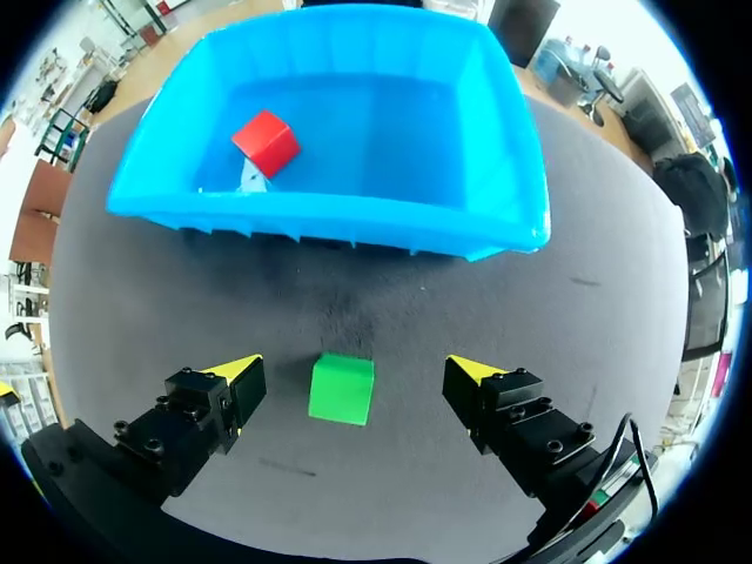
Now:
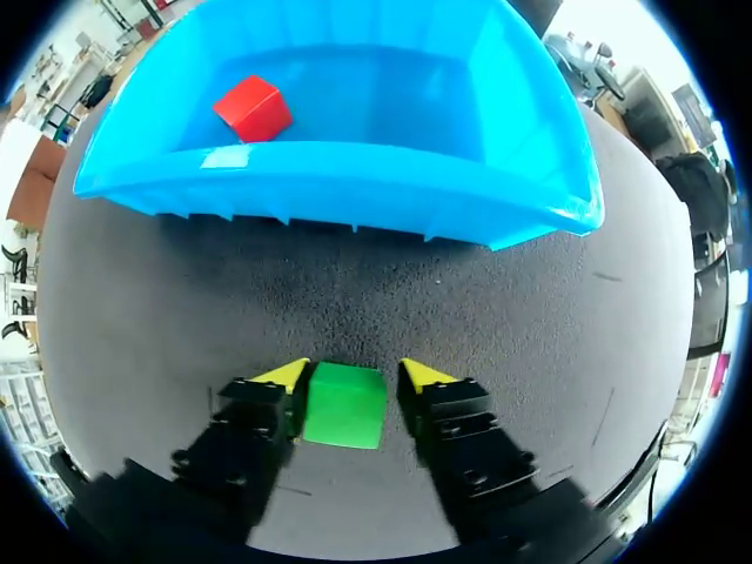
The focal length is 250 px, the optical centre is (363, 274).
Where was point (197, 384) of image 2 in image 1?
hidden
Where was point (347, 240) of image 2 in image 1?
[347, 253]
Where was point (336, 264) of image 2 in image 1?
[339, 274]
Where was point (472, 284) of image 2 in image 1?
[453, 290]
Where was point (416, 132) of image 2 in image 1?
[407, 159]
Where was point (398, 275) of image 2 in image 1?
[390, 282]
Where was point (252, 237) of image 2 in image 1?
[267, 251]
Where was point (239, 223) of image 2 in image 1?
[254, 238]
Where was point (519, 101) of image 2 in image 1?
[494, 132]
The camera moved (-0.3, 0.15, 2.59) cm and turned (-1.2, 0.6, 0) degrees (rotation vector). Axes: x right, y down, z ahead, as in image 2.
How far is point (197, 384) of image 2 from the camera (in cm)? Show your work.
In image 1: hidden, so can't triangulate
Depth by eye ≈ 11.7 cm
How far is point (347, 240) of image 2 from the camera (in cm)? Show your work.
In image 1: (347, 253)
Lens distortion: small
Corrected for the turn = (347, 253) rotated by (1.2, -0.6, 0) degrees = (344, 248)
Parallax in y = 248 - 240 = 8 px, too small to triangulate
Depth by eye ≈ 12.0 cm
